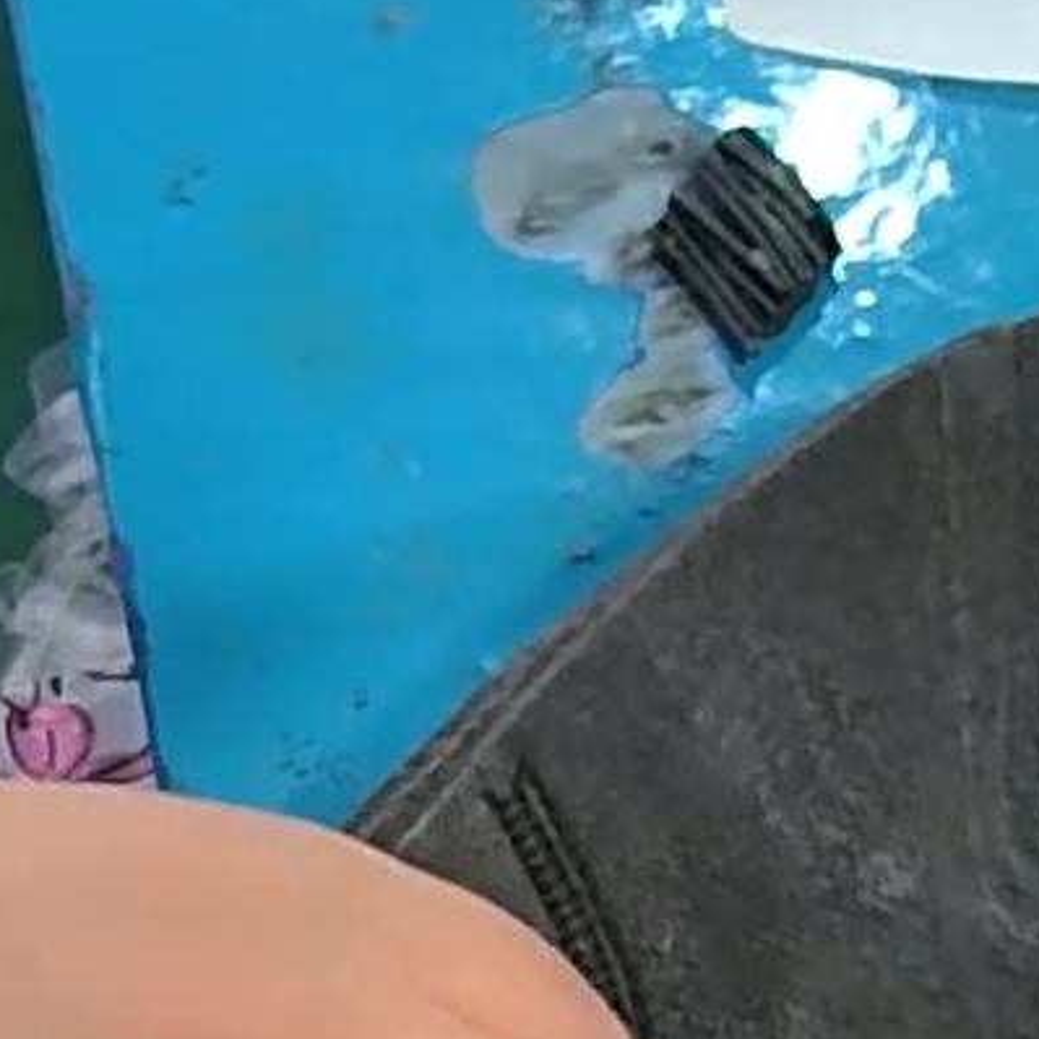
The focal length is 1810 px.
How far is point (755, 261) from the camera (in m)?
0.268
